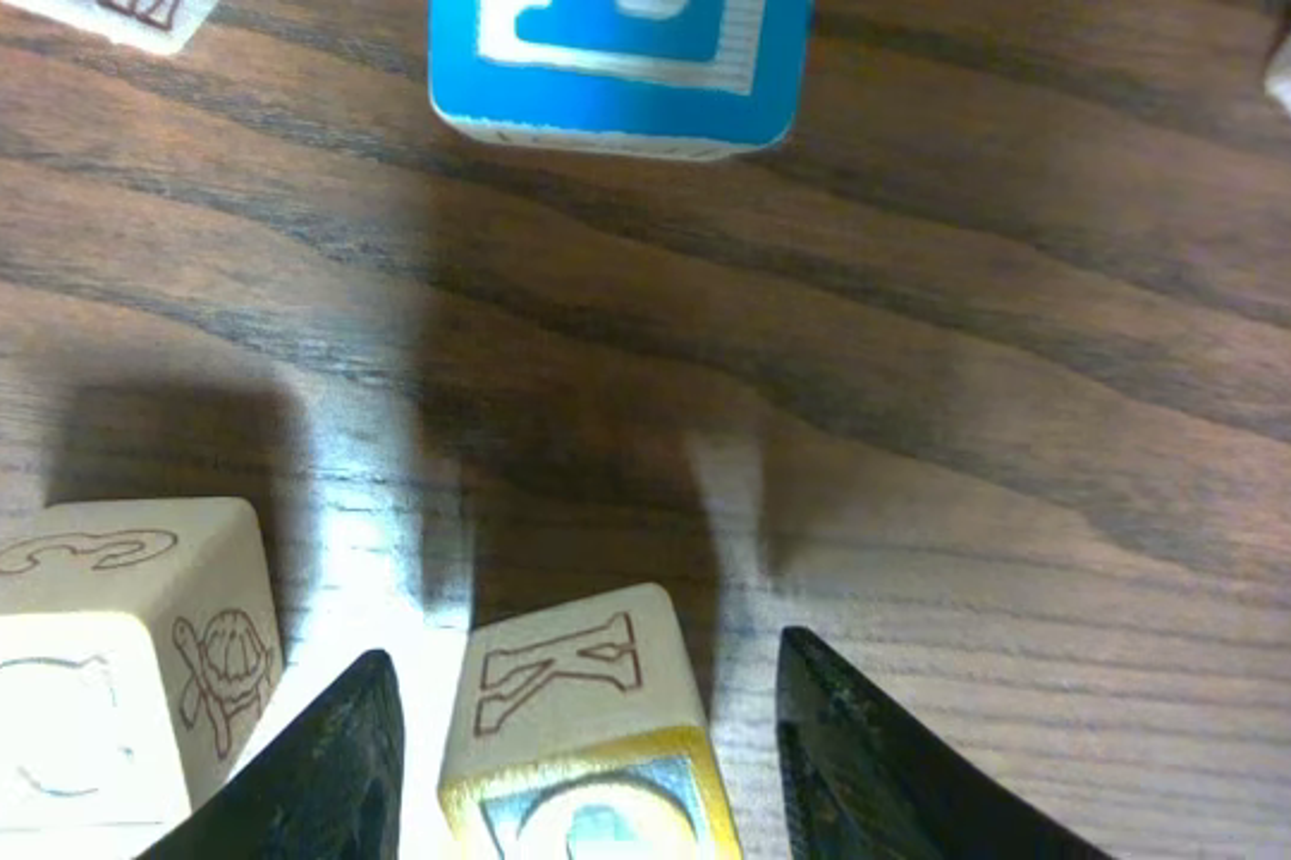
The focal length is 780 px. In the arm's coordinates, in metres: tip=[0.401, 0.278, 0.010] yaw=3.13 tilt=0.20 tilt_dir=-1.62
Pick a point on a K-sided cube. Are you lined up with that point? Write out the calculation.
K-sided cube: pixel (574, 703)
Spot straight below the gripper: (567, 710)
Error right in the image ≈ 0.001 m
Error up in the image ≈ 0.006 m
Image right, in the arm's axes = (cos(yaw), sin(yaw)) = (cos(3.13), sin(3.13)) = (-1.000, 0.012)
Image up, in the arm's axes = (-sin(yaw), cos(yaw)) = (-0.012, -1.000)
Move = error right × image right + error up × image up = 0.001 × (-1.000, 0.012) + 0.006 × (-0.012, -1.000) = (-0.001, -0.006) m
Goal = tip + move = (0.401, 0.278) + (-0.001, -0.006) = (0.400, 0.272) m
Length of the move = √((-0.001)² + (-0.006)²) = 0.006 m
Lined up (within 0.02 m)? 0.006 < 0.02, so yes
